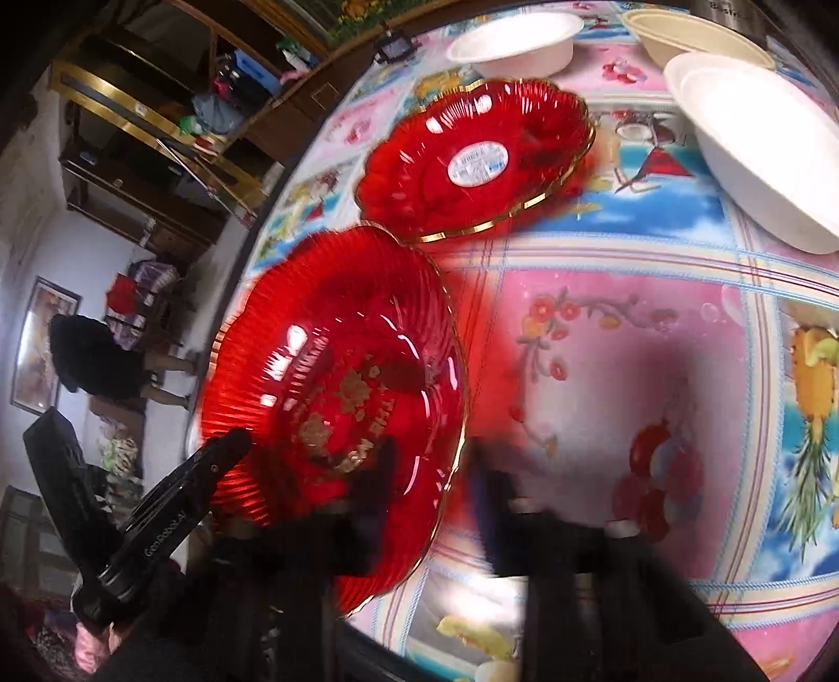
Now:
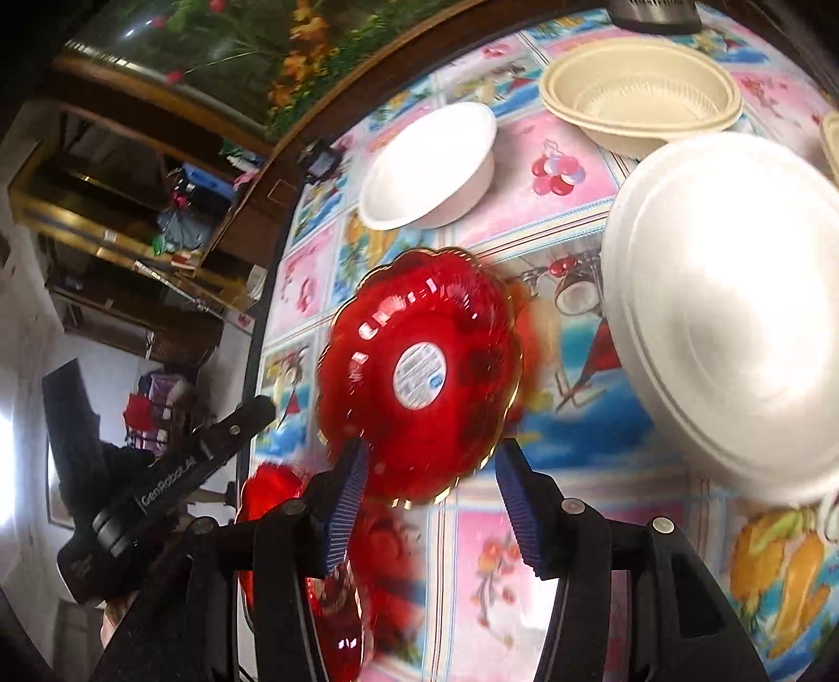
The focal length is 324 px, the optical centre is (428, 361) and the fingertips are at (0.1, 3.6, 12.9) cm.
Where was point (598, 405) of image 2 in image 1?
[653, 194]
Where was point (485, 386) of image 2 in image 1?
[546, 168]
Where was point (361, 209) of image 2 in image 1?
[445, 57]
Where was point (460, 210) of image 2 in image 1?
[539, 71]
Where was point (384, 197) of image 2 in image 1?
[473, 43]
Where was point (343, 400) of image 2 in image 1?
[392, 179]
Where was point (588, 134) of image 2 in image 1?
[655, 58]
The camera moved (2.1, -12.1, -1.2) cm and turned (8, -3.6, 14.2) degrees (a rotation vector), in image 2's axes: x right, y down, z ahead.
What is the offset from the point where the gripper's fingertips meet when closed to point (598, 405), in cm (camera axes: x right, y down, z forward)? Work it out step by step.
Match in image 1: (653, 194)
Lens distortion: too large to triangulate
Estimated depth ≈ 14.2 cm
Right of the camera ≈ 8.3 cm
Down from the camera ≈ 2.1 cm
From the fingertips = (right, down, depth) - fingertips = (8.3, 2.1, 14.2) - (0.1, 3.6, 12.9) = (8.2, -1.5, 1.3) cm
Between the fingers? no
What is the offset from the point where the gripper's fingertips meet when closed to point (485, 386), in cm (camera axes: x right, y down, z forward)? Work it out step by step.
Match in image 1: (546, 168)
Lens distortion: too large to triangulate
Estimated depth ≈ 18.4 cm
Right of the camera = (x - centre x) × depth / focal length = (485 - 428) × 18.4 / 324 = 3.2 cm
Down from the camera = (y - centre y) × depth / focal length = (386 - 361) × 18.4 / 324 = 1.4 cm
From the fingertips = (right, down, depth) - fingertips = (3.2, 1.4, 18.4) - (0.1, 3.6, 12.9) = (3.1, -2.2, 5.5) cm
Between the fingers? no
